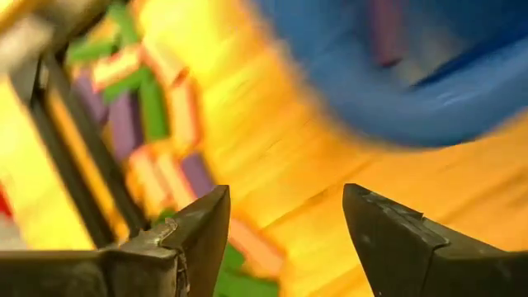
Relative to the gripper in the camera image, which side does the purple block at (124, 114) leave unoccupied, left or right? right
From the camera's view, to sweep the purple block at (124, 114) away from the gripper, do you sweep to the right? no
